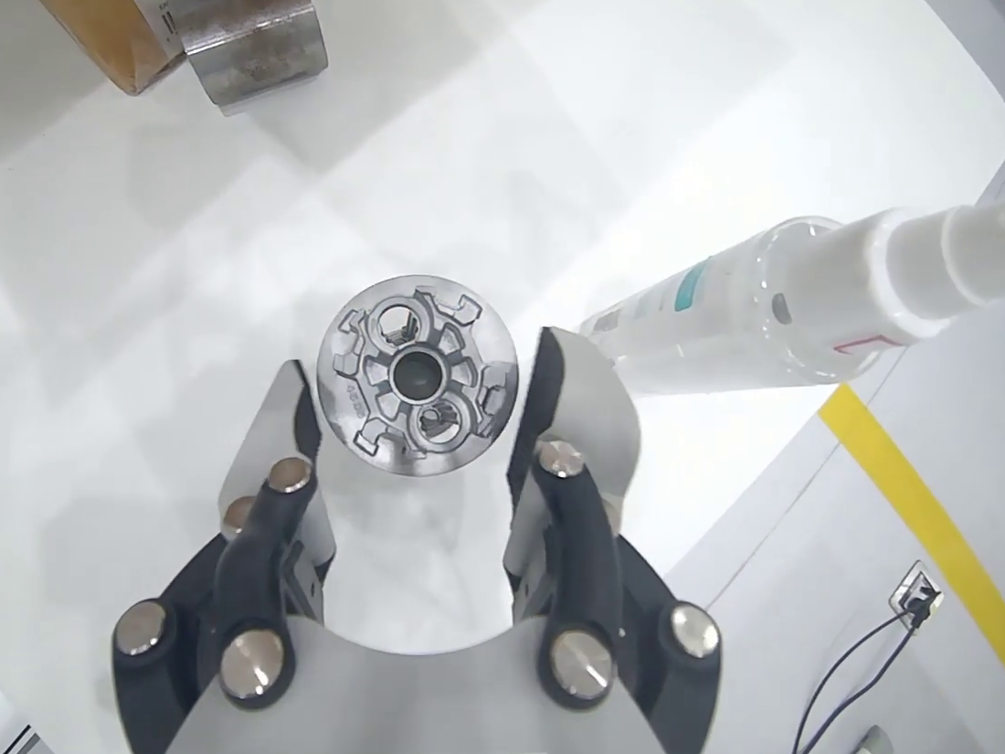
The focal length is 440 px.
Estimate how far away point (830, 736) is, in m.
0.75
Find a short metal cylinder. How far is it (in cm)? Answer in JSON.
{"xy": [249, 32], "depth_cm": 15.8}
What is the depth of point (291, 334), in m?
0.18
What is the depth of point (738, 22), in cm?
20.8
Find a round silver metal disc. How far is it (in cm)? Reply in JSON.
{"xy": [416, 364], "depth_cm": 11.7}
